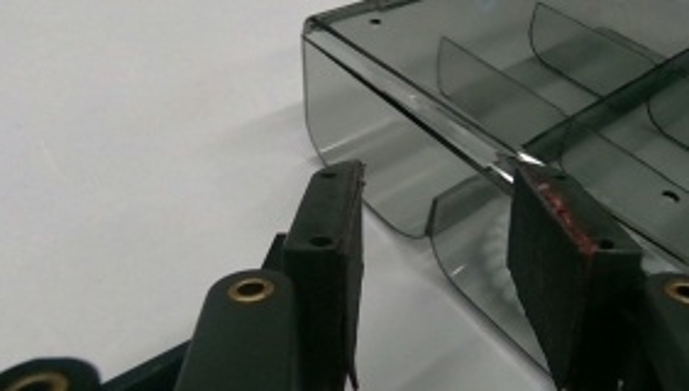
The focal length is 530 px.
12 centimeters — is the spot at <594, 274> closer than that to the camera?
Yes

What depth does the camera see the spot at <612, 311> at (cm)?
7.3

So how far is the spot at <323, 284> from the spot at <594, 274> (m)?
0.038

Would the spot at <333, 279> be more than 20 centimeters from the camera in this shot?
No

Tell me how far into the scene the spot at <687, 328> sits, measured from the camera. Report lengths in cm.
6.1

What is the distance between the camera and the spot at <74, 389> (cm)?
5.8

